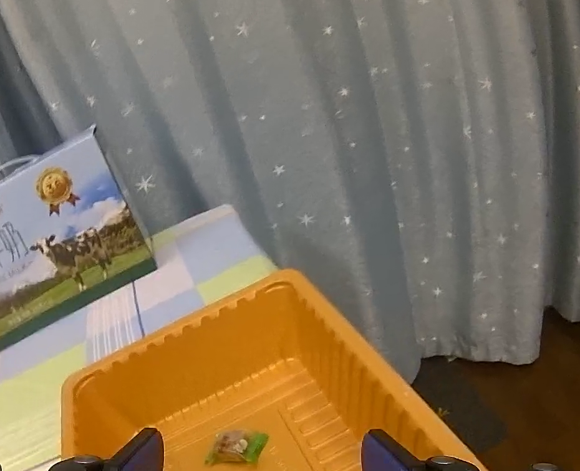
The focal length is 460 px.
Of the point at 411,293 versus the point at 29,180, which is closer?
the point at 29,180

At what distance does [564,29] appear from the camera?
34.91 inches

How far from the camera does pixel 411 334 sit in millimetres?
1201

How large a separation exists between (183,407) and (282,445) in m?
0.100

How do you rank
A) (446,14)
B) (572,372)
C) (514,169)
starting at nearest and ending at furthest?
1. (446,14)
2. (514,169)
3. (572,372)

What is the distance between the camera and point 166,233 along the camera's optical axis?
71.7 cm

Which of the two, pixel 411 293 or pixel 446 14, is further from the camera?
pixel 411 293

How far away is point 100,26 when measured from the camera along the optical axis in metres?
0.661

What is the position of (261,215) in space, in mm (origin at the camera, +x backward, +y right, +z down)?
(-873, -52, -38)

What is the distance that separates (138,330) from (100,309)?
0.105 metres

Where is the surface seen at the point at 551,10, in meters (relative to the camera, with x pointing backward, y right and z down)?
(-0.892, 0.610, -0.562)

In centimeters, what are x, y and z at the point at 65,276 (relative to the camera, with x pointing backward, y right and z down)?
(-56.4, -29.4, 4.5)

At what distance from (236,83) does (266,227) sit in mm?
276

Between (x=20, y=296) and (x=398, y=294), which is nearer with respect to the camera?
(x=20, y=296)

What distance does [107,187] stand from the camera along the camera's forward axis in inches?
21.82

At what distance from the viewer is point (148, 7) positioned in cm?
66.8

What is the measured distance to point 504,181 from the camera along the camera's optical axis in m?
0.967

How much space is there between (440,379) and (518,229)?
0.496 meters

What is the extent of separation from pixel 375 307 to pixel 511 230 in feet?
1.237

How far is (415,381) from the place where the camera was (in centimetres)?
125.2

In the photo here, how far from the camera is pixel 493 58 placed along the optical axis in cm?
85.8

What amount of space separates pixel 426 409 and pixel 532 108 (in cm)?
86.5

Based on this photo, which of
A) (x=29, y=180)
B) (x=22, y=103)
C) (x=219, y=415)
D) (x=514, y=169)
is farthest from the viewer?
(x=514, y=169)
